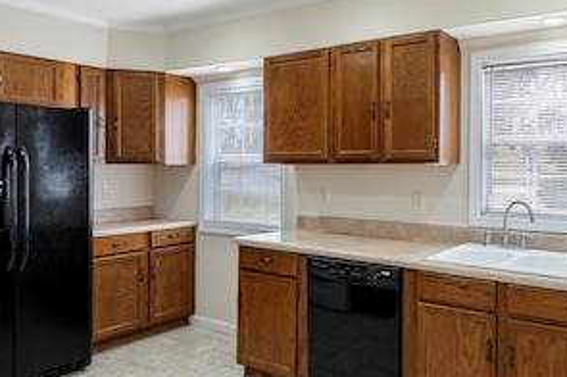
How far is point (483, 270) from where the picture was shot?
233cm

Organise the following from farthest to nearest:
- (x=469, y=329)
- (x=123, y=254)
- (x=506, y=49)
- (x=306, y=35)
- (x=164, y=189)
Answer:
(x=164, y=189), (x=123, y=254), (x=306, y=35), (x=506, y=49), (x=469, y=329)

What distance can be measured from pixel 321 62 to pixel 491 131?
4.05ft

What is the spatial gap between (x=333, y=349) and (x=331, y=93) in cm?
163

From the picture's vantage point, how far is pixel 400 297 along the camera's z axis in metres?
2.70

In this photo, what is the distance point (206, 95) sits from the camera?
16.1 ft

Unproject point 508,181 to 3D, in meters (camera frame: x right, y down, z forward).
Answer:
(1.41, -0.04, 2.94)

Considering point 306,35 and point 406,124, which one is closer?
point 406,124

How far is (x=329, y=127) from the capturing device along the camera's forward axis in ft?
11.2

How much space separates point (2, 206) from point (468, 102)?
9.68 feet

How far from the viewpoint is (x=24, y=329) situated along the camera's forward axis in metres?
3.70

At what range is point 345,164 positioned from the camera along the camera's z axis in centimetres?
359

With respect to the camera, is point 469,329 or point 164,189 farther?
point 164,189

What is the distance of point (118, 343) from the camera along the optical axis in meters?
4.51

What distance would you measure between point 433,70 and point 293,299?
1.65m

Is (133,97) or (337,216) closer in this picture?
(337,216)

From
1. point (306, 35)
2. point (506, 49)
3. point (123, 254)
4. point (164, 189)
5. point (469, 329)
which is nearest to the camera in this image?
point (469, 329)

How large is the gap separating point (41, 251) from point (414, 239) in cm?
243

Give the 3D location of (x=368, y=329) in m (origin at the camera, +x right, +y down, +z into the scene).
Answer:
(0.49, 0.78, 2.84)

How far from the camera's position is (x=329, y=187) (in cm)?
390

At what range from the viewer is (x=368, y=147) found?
320 cm

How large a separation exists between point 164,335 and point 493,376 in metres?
3.08

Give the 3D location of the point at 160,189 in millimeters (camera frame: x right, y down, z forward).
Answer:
(-1104, -9, 5258)
